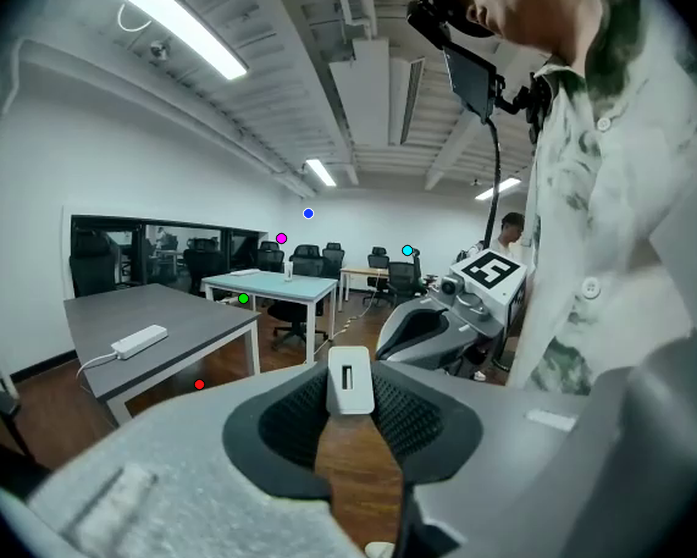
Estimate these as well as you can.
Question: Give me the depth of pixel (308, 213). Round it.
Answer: 4.3 meters

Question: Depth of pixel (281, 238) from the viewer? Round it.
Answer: 4.4 meters

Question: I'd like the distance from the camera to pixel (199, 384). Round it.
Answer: 1.1 meters

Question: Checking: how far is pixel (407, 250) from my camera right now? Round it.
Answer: 4.0 meters

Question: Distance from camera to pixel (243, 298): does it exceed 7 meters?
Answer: No

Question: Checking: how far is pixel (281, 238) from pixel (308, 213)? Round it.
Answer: 0.9 meters

